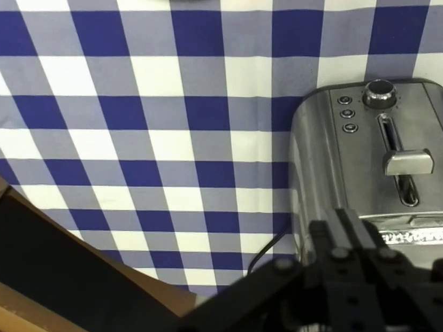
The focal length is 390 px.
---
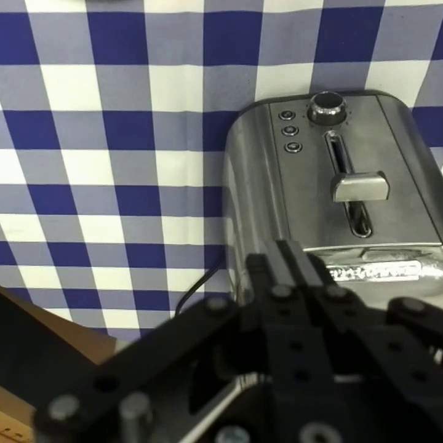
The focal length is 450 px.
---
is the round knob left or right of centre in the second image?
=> Right
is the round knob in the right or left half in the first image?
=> Right
